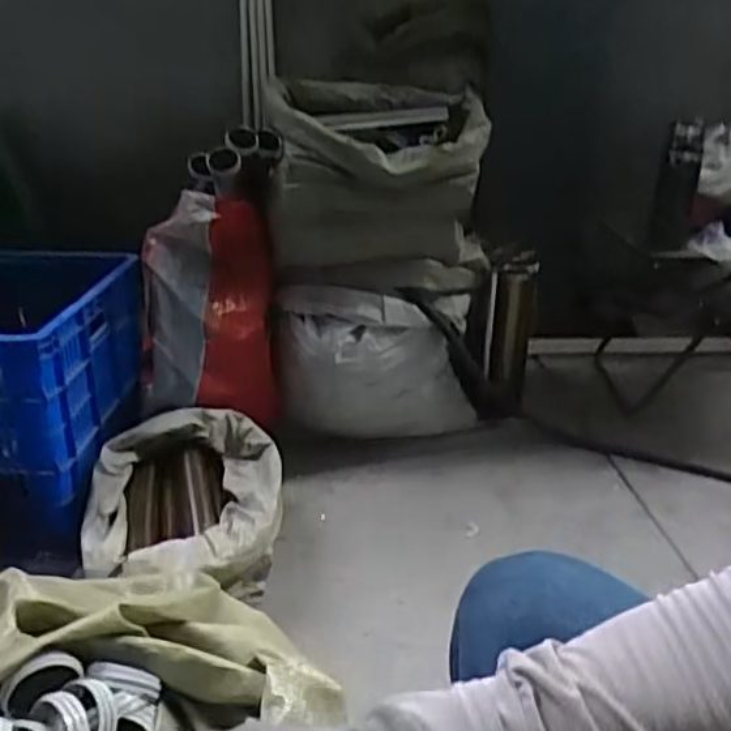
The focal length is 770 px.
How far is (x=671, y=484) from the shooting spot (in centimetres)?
151.7

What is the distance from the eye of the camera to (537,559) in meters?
0.537

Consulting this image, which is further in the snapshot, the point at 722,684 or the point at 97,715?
the point at 97,715

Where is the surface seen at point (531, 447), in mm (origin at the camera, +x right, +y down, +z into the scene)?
(339, 166, 1563)

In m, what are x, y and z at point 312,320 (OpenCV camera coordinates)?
(-0.102, -0.086, 1.472)

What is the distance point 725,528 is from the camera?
138.7 cm

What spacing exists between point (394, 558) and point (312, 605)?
0.580 feet

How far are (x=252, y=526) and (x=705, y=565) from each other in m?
0.800

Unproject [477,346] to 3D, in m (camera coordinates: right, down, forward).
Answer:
(0.250, -0.042, 1.717)

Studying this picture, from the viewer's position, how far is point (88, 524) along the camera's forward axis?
1.187 metres

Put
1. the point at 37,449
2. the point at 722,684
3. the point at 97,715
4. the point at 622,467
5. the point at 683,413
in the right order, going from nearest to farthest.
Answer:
the point at 722,684 < the point at 97,715 < the point at 37,449 < the point at 622,467 < the point at 683,413

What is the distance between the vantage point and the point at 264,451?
138.1cm

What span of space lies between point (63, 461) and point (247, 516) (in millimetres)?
322

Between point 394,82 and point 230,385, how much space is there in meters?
0.702

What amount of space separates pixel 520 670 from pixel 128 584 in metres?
0.509

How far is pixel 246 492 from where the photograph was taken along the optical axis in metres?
1.290

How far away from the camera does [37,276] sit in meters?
1.498

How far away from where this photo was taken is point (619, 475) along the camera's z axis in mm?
1517

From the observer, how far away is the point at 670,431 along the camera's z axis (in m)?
1.745

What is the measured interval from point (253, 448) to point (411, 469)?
311 millimetres

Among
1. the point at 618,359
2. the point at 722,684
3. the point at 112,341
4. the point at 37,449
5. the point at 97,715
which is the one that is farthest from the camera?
the point at 618,359

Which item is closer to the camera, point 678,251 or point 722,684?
point 722,684

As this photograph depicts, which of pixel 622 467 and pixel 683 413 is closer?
pixel 622 467
